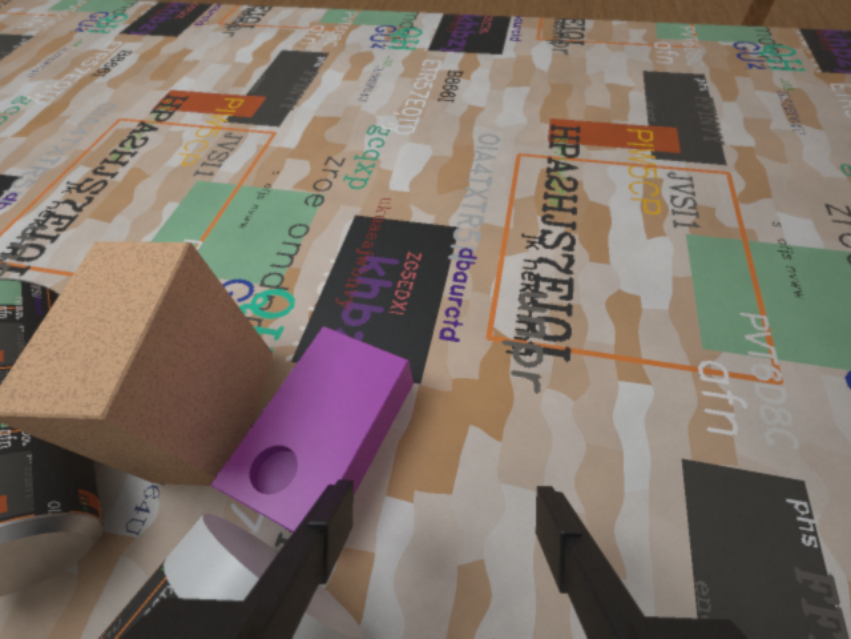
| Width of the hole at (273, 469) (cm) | 1.9 |
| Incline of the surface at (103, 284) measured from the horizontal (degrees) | 0 |
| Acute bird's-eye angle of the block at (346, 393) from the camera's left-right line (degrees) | 64 |
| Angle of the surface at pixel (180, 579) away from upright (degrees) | 65 |
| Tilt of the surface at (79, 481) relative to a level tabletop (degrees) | 85 |
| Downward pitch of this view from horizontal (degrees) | 56 |
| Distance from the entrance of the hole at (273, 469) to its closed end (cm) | 0.8 |
